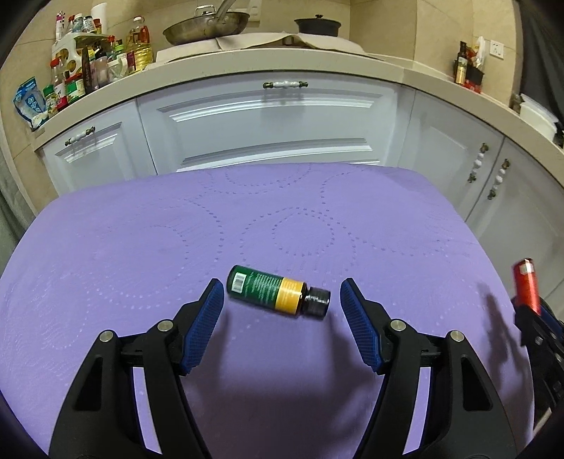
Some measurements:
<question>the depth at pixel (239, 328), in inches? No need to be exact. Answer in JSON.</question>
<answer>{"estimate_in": 5}</answer>
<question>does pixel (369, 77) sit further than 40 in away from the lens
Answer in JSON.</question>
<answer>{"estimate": false}</answer>
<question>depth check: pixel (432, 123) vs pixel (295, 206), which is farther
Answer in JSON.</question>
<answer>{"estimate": "pixel (432, 123)"}</answer>
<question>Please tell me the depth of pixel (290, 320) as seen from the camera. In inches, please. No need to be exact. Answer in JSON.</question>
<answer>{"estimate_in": 6}</answer>
